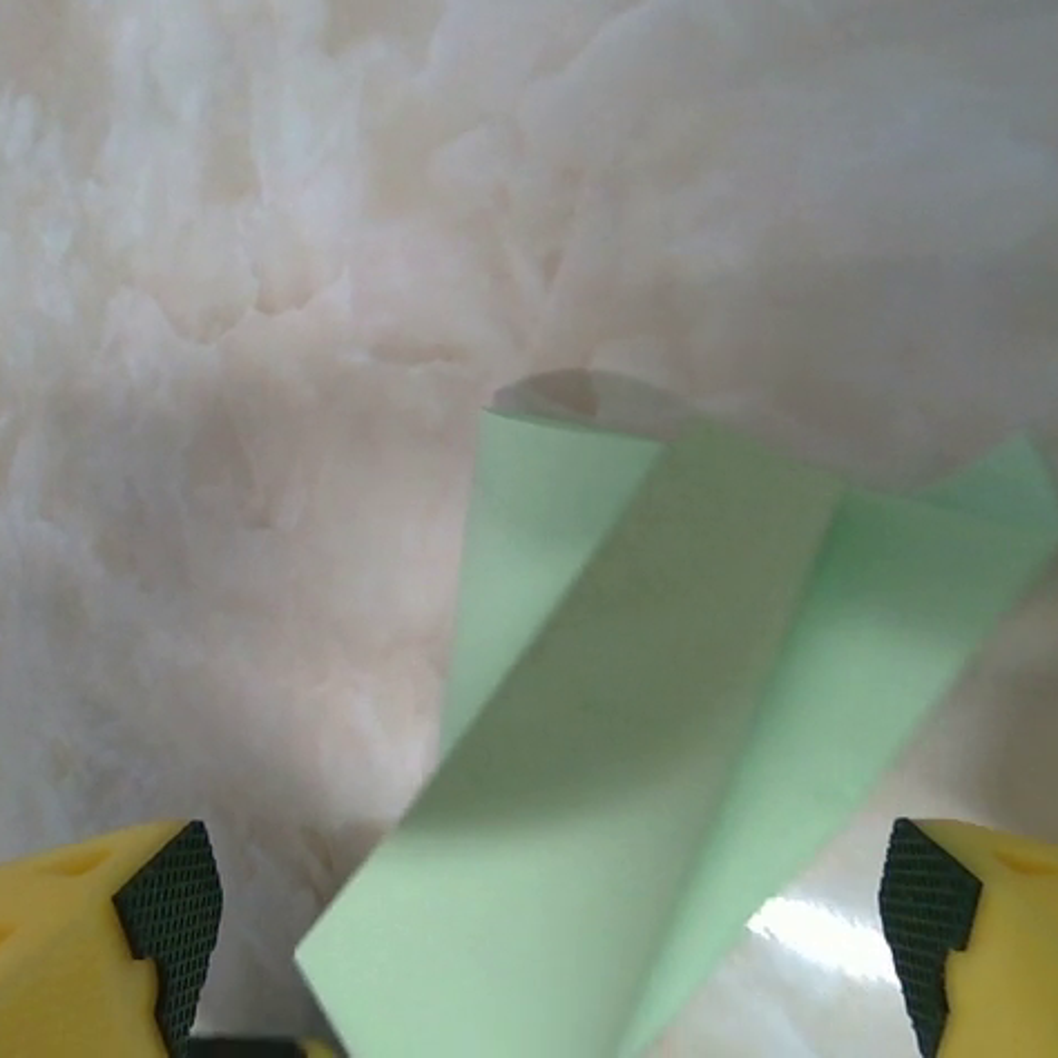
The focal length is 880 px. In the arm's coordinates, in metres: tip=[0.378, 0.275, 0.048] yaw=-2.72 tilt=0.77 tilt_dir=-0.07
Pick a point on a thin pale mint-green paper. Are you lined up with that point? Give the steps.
Thin pale mint-green paper: at (916, 576)
Where the gripper would land if it went straight down: (670, 795)
Error right in the image ≈ 0.025 m
Error up in the image ≈ 0.028 m
Image right, in the arm's axes = (cos(yaw), sin(yaw)) = (cos(-2.72), sin(-2.72)) = (-0.912, -0.409)
Image up, in the arm's axes = (-sin(yaw), cos(yaw)) = (0.409, -0.912)
Move = error right × image right + error up × image up = 0.025 × (-0.912, -0.409) + 0.028 × (0.409, -0.912) = (-0.011, -0.036) m
Goal = tip + move = (0.378, 0.275) + (-0.011, -0.036) = (0.367, 0.239) m
Distance to move = √((-0.011)² + (-0.036)²) = 0.038 m
Lined up (within 0.02 m)? 0.038 ≥ 0.02, so no
